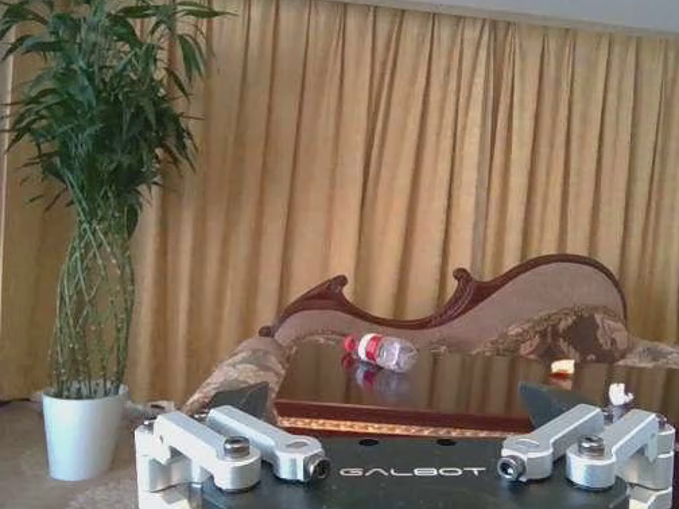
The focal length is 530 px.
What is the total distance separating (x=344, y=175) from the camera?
292.6 cm

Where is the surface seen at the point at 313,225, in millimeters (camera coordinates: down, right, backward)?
(-159, -142, -2945)

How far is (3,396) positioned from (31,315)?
467 mm

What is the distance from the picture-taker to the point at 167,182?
2.900 metres

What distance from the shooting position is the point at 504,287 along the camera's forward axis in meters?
2.439

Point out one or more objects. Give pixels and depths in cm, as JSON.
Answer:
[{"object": "potted plant", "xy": [94, 208], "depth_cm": 221.2}]

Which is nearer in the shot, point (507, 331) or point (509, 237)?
point (507, 331)

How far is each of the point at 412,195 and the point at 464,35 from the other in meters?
0.927

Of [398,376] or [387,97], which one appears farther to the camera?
[387,97]

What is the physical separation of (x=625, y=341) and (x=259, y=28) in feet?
7.839

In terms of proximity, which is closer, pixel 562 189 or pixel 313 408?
pixel 313 408

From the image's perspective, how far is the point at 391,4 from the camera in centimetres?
288.0

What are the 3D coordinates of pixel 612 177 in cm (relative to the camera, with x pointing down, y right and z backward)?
(-44.5, 156.4, -296.7)

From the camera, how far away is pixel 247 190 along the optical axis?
9.594 ft

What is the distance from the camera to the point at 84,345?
7.771 ft

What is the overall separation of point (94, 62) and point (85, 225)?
644mm

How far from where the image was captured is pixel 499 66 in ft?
9.744

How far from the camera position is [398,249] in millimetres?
2926
